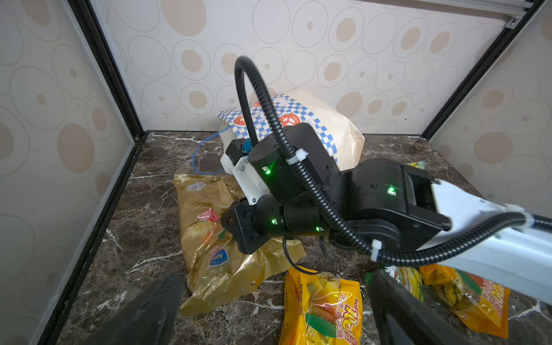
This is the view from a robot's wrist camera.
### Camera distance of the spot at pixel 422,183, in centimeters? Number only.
18.2

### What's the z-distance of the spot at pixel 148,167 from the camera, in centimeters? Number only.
55.3

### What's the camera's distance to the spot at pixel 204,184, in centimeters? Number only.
38.9

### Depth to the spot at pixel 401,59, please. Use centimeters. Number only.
65.6

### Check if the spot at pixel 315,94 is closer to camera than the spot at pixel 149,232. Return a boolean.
False

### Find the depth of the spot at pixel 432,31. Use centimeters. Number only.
60.6

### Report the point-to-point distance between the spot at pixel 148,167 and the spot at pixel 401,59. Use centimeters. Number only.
87.2

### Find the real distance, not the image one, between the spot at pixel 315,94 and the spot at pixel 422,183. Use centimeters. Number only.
58.9

